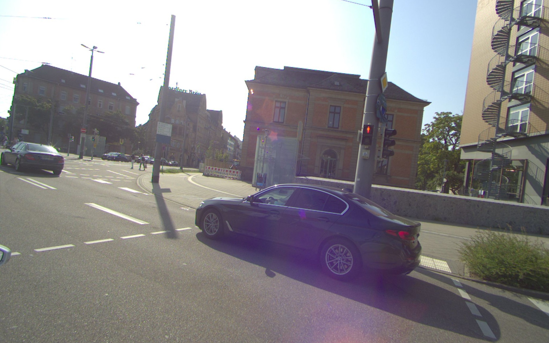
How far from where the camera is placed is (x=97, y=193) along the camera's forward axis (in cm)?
1088

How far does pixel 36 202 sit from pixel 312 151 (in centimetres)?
2622

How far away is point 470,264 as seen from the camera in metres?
6.14

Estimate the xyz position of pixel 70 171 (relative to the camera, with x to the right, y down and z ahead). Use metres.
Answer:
(-13.01, -0.46, 17.86)

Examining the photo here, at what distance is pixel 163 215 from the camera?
8374 millimetres

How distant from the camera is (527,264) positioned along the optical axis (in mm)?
5665

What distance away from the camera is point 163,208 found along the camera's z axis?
9.72m

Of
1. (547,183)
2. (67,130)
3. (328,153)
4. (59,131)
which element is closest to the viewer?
(547,183)

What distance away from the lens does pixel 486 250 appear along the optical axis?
6.22m

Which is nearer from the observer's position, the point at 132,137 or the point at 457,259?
the point at 457,259

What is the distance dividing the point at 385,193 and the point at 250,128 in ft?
67.6

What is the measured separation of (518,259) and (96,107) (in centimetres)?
8770

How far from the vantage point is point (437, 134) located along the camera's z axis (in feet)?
187

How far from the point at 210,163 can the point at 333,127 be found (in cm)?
1722

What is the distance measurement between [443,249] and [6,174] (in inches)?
685

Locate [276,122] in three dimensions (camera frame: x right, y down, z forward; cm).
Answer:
(3, -628, 3244)

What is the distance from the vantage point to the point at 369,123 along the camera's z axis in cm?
745

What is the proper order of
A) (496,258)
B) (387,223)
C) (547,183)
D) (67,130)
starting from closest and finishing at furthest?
1. (387,223)
2. (496,258)
3. (547,183)
4. (67,130)

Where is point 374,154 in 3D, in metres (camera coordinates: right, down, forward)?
(2.68, -0.64, 7.69)

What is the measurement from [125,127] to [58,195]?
78.9 meters

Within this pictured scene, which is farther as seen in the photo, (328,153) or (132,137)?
(132,137)

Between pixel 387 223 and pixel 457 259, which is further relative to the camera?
pixel 457 259

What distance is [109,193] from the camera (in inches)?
446
